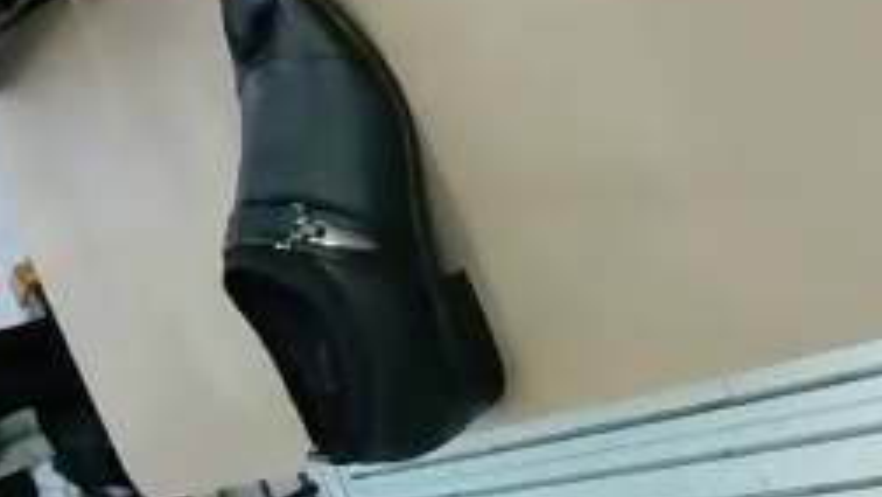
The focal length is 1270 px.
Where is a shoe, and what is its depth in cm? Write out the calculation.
Position in the image: (383, 344)
Endpoints: (229, 239), (420, 169)
Span in pixels = sqrt((420 - 229)**2 + (239 - 169)**2) = 203 px
Actual span ~ 9.9 cm
Depth = focal length * actual span / span in pixels = 1270 * 9.9 / 203 = 61.9 cm
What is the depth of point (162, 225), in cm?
88.2
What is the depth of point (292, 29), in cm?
61.9
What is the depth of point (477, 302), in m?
0.630
